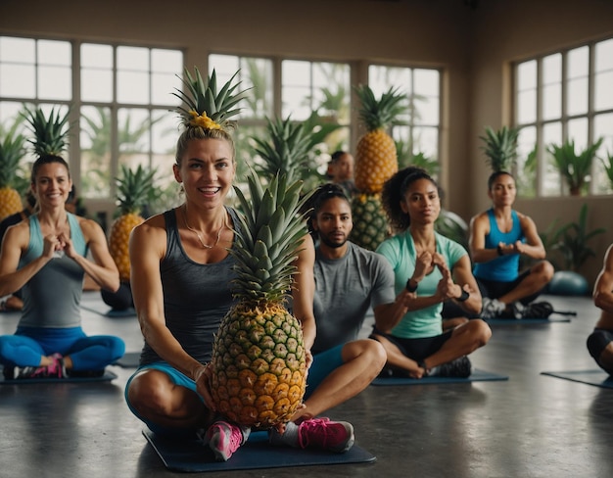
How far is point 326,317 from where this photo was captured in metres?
4.32

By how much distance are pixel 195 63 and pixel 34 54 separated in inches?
93.6

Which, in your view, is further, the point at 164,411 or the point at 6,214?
the point at 6,214

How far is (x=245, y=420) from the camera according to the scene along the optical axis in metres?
2.87

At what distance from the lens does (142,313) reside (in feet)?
10.0

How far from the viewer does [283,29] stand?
14258 millimetres

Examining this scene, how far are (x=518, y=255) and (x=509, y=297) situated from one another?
0.43 meters

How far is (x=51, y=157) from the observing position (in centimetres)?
465

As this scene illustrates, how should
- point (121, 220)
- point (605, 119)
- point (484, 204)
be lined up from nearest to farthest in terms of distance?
point (121, 220), point (605, 119), point (484, 204)

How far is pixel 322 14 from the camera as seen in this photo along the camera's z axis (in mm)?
14492

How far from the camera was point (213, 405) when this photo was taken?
2.88m

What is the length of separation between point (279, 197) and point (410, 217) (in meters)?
2.11

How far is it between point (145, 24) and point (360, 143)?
7033 millimetres

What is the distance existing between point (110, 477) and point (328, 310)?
5.59ft

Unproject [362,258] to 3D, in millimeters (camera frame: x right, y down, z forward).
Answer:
(279, 95, 4449)

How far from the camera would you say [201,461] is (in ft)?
9.78

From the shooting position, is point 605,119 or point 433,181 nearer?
point 433,181

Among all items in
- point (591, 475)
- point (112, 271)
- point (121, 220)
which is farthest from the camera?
point (121, 220)

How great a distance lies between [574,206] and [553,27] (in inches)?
105

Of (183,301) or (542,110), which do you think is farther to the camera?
(542,110)

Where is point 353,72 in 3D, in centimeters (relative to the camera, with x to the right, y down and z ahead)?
(79, -277, 1495)

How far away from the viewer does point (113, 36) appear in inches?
527

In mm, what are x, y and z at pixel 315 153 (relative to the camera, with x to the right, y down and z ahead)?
(88, -814, 8516)
